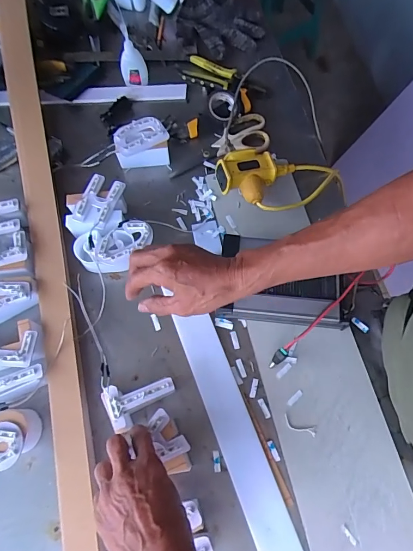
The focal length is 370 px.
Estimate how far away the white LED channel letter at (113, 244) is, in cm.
55.1
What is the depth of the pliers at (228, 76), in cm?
68.2
